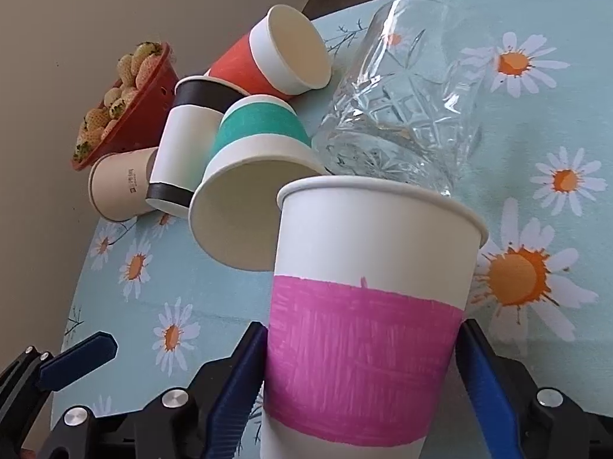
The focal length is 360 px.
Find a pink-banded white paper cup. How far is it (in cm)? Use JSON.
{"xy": [375, 260], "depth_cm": 9.2}
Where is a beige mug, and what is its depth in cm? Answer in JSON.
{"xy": [117, 186], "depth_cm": 26.0}
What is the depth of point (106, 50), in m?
0.567
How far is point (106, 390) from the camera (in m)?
0.240
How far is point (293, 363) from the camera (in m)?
0.095
